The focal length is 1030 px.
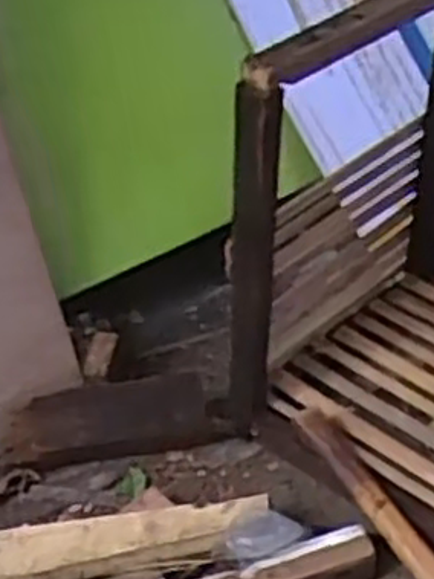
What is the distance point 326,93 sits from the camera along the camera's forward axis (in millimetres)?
1155

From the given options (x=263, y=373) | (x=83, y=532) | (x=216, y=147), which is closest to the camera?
(x=83, y=532)

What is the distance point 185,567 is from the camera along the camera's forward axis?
0.82 metres

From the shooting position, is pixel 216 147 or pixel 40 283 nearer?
pixel 40 283

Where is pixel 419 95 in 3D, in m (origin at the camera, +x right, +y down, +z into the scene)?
(0.235, -0.222, 1.226)

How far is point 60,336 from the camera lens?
1.00 meters

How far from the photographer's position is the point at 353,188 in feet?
3.22

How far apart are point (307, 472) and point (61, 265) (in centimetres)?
77.8

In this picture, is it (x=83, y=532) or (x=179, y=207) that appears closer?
(x=83, y=532)

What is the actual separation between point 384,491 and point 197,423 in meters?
0.18

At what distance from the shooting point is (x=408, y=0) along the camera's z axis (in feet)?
2.76

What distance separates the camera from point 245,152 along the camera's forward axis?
79.2 centimetres

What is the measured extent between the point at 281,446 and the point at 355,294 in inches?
7.44

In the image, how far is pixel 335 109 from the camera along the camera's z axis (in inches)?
45.77

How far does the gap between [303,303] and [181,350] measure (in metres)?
0.15

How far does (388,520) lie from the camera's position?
844 millimetres

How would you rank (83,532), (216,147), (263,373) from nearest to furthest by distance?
(83,532) → (263,373) → (216,147)

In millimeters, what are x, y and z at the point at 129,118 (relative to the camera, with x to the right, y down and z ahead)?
(-115, -223, 1427)

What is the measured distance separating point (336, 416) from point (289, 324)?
0.11 meters

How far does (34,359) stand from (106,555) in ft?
0.74

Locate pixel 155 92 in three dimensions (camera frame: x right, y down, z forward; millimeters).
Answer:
(-79, -252, 1400)

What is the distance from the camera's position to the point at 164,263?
3.640ft

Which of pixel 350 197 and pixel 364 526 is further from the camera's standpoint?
pixel 350 197
